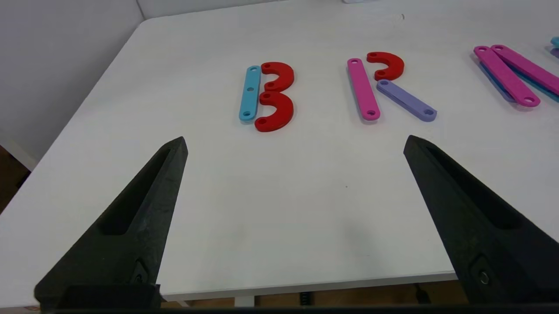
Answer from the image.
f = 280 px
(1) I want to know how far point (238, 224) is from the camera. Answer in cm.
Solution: 25 cm.
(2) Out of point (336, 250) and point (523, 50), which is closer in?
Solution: Point (336, 250).
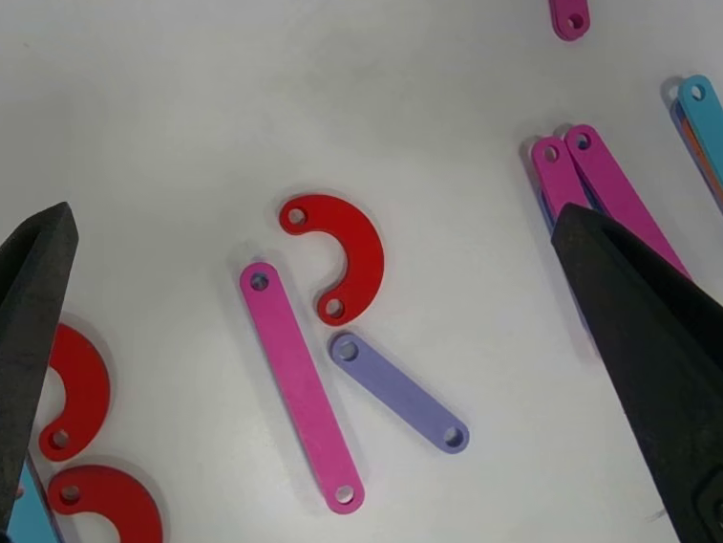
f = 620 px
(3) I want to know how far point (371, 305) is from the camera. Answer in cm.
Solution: 33 cm.
